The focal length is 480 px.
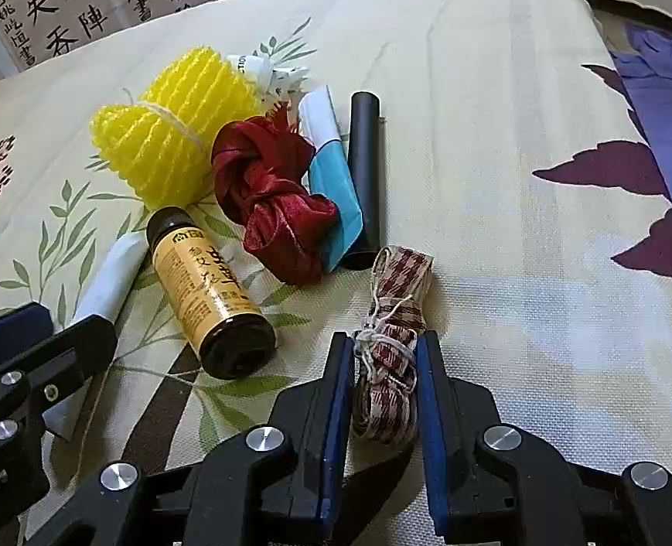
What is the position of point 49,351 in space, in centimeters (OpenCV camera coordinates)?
(-8.9, 2.6, 12.7)

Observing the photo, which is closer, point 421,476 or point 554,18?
point 421,476

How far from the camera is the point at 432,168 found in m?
0.170

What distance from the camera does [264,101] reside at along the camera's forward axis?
0.205 metres

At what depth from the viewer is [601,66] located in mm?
180

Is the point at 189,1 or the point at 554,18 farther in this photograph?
the point at 189,1

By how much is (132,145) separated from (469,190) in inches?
4.87

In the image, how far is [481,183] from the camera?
15.8 cm

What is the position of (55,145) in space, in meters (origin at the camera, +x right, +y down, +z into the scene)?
(-0.203, -0.085, 0.289)

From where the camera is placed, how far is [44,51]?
85.1 centimetres

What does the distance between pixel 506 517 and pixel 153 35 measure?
0.438 m

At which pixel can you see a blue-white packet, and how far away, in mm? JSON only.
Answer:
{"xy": [327, 174], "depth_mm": 162}

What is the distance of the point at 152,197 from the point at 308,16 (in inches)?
7.86

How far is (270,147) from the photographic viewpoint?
16.5cm

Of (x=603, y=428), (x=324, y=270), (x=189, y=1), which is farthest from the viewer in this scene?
(x=189, y=1)

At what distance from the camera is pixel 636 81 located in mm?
1053

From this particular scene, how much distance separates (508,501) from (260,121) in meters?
0.146

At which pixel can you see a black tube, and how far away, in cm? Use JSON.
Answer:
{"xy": [366, 181], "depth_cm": 16.4}

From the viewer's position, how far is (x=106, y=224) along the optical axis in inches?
8.24
